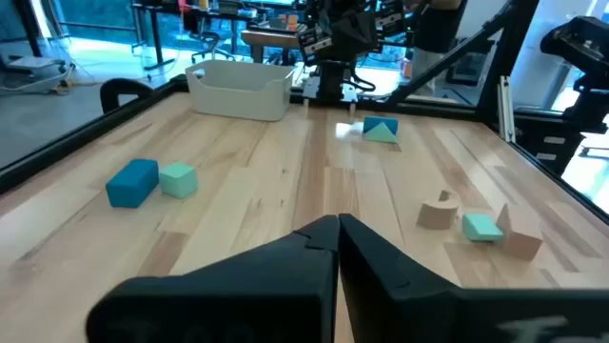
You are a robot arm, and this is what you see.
### What's the spacing between the jaw tips and the blue block @ [134, 182] in centimeters?
30.0 cm

